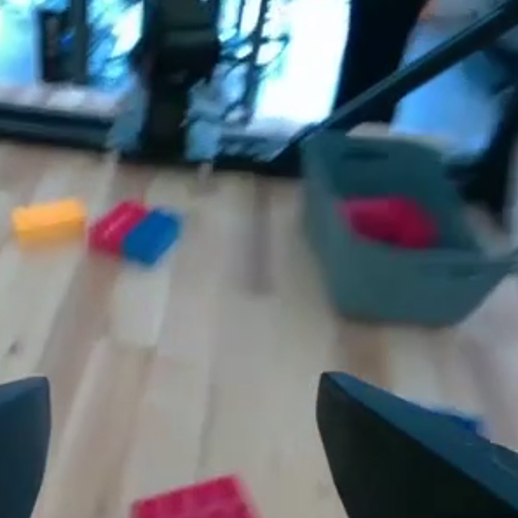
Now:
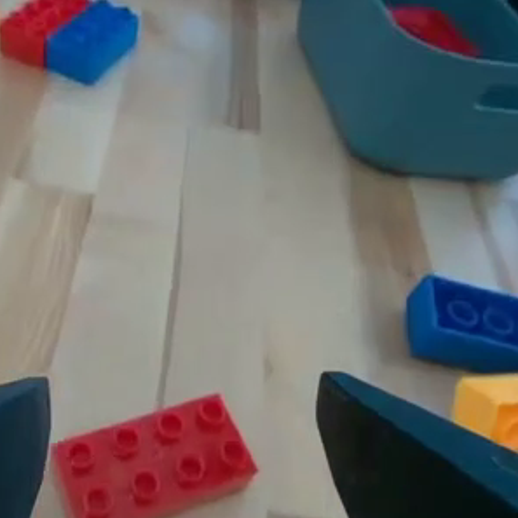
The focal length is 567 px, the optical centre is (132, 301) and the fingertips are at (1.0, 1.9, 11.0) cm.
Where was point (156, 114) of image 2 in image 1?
[197, 285]
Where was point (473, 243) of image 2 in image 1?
[428, 373]
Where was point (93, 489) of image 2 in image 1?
out of view
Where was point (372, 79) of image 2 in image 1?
[344, 260]
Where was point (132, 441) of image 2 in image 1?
[180, 501]
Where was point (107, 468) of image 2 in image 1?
[165, 516]
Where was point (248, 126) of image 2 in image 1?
[262, 291]
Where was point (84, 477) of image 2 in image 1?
out of view
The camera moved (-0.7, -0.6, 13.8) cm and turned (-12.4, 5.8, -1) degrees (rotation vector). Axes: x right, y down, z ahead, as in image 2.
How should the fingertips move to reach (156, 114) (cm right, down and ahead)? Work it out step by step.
Same point in image 1: (197, 285)
Lens distortion: small
Without the rotation = (197, 285) rotated by (12.4, -5.8, 1) degrees = (142, 161)
Parallax in y = 161 − 114 = 47 px
Pixels from centre = 161 − 301 = -140 px
Depth = (focal length × move down − pixels from centre × move ahead) / parallax = (567 × (-0.6) − (-140) × 13.8) / 47 = (-340.2 − (-1932)) / 47 = 1591.8 / 47 = 33.9 cm
Right of the camera = (x − centre x) × depth / focal length = (156 − 132) × 33.9 / 567 = 1.4 cm
Down from the camera = (y − centre y) × depth / focal length = (114 − 301) × 33.9 / 567 = -11.2 cm
From the fingertips = (right, down, depth) − fingertips = (1.4, -11.2, 33.9) − (1.0, 1.9, 11.0) = (0.4, -13.1, 22.9) cm
Is that point where the fingertips would close? no
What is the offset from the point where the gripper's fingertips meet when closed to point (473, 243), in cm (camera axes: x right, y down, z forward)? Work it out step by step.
Same point in image 1: (428, 373)
Lens distortion: small
Without the rotation = (428, 373) rotated by (12.4, -5.8, 1) degrees = (357, 254)
Parallax in x = 357 − 473 = -116 px
Pixels from centre = 357 − 132 = 225 px
Depth = (focal length × move right − pixels from centre × move ahead) / parallax = (567 × (-0.7) − 225 × 13.8) / (-116) = (-396.9 − 3105) / (-116) = -3501.9 / (-116) = 30.2 cm
Right of the camera ≈ 18.4 cm
Down from the camera ≈ -3.1 cm
From the fingertips = (right, down, depth) − fingertips = (18.4, -3.1, 30.2) − (1.0, 1.9, 11.0) = (17.4, -5.0, 19.2) cm
Is that point where the fingertips would close? no
